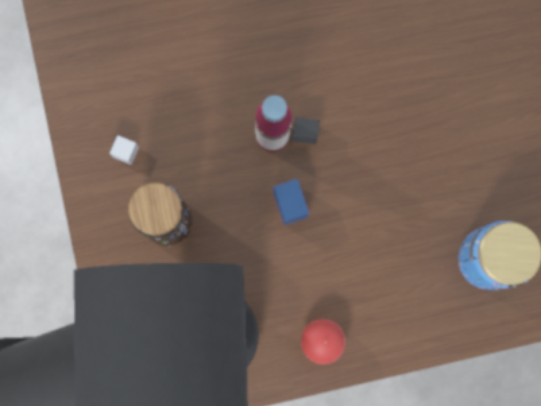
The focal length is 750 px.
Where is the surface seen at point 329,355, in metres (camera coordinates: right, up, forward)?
(0.080, -0.204, 0.997)

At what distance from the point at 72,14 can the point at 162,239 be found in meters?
0.38

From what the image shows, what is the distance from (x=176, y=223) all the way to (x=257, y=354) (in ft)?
0.78

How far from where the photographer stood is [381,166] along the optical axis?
108.8 cm

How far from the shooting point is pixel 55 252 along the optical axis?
6.402 ft

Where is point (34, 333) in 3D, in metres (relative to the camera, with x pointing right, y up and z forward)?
(-0.604, -0.335, 1.920)

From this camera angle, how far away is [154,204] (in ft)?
3.08

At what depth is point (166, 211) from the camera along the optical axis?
0.94m

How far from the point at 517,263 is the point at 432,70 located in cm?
31.8

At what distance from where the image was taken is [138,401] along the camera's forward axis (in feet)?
1.33

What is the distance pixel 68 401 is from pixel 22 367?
0.06 metres

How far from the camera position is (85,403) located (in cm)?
42.3

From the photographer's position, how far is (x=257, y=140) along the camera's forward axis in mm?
1089

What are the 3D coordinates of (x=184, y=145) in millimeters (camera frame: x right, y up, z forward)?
(-124, 83, 1088)

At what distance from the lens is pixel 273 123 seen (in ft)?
3.16

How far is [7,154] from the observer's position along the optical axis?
6.520 ft
